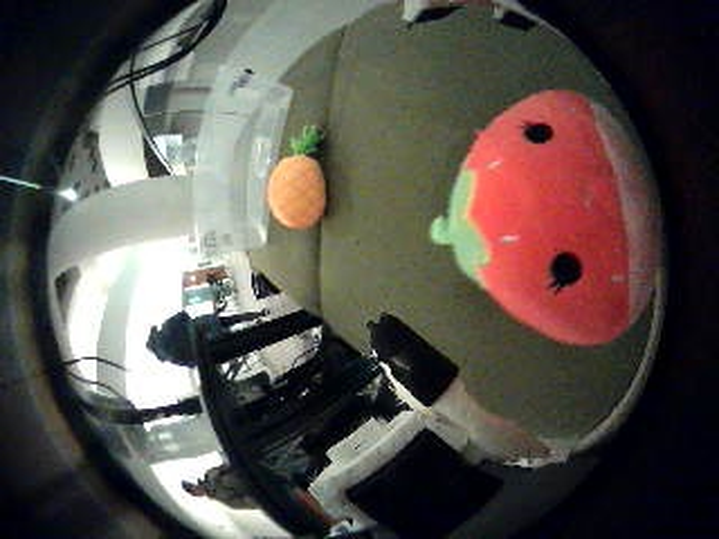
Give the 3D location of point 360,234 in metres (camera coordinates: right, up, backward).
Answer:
(0.005, 0.040, -0.220)

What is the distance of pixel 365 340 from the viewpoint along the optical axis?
250 millimetres

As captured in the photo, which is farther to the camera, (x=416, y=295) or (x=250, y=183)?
(x=250, y=183)

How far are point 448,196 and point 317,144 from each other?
0.23 meters

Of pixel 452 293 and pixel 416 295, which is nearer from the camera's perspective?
pixel 452 293

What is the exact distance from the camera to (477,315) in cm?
13.6

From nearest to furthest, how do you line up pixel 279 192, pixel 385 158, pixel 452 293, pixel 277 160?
pixel 452 293
pixel 385 158
pixel 279 192
pixel 277 160

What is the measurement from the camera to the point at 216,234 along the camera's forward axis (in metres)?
0.31

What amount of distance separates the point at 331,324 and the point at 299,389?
1.318ft

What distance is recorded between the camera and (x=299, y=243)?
33.1 centimetres

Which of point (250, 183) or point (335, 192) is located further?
point (250, 183)

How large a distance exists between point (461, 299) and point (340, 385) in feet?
0.86

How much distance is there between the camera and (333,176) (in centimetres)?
23.5

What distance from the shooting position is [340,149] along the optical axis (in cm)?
21.6

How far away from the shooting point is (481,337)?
134 mm

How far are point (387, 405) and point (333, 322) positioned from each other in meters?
0.33

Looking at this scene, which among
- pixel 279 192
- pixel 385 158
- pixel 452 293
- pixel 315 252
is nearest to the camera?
pixel 452 293

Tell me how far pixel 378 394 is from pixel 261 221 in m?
0.56

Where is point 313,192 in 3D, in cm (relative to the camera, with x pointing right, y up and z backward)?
(-5.7, 9.7, -20.9)

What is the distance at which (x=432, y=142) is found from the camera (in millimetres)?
134

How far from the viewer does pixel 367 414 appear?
0.43 meters

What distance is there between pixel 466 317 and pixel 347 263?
169 millimetres

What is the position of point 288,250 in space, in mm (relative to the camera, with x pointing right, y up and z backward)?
(-156, 34, -372)
